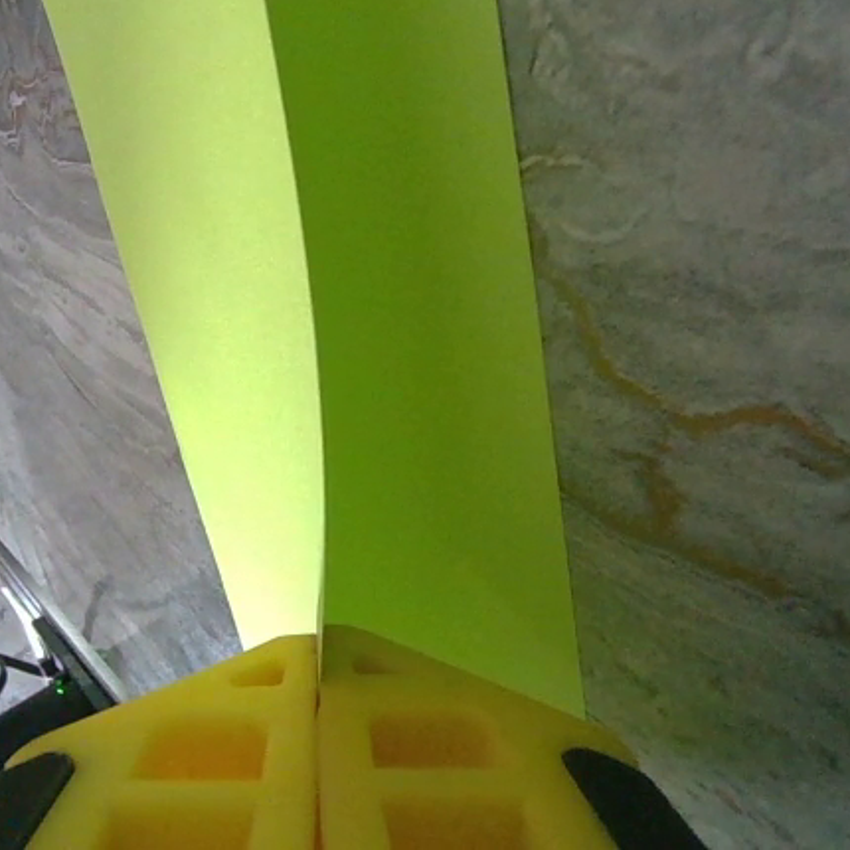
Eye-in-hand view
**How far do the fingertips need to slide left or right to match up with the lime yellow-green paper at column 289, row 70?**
0.3 cm to the left.

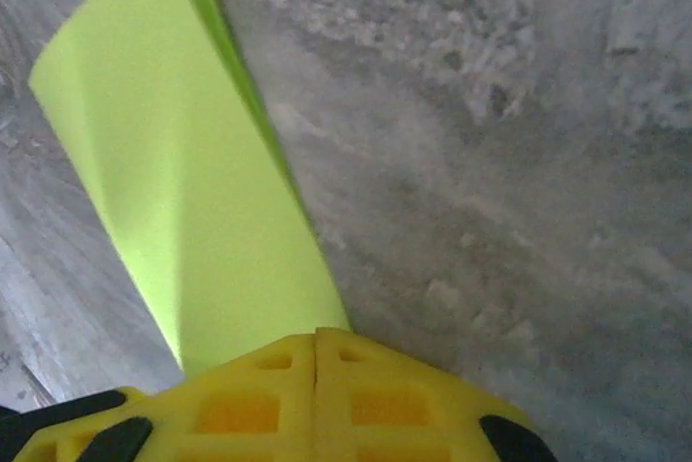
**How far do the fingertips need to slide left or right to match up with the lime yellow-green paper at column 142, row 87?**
3.6 cm to the left.

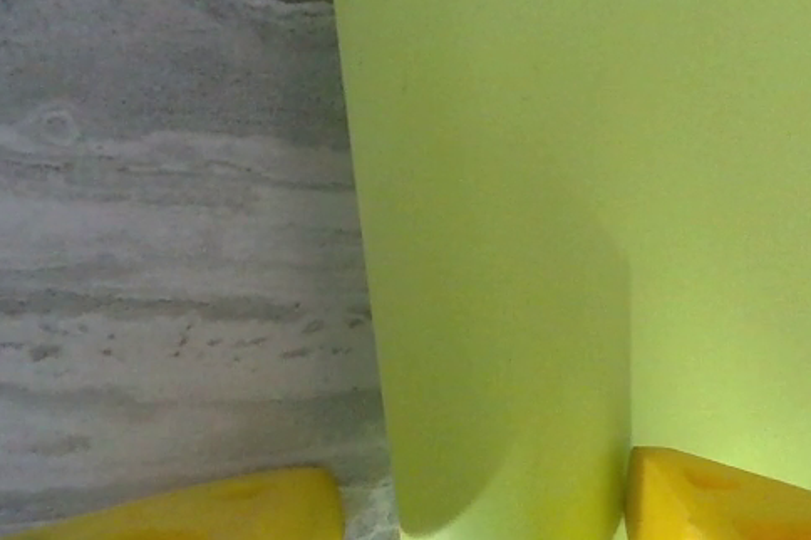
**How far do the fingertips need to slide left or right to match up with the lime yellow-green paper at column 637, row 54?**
2.1 cm to the right.

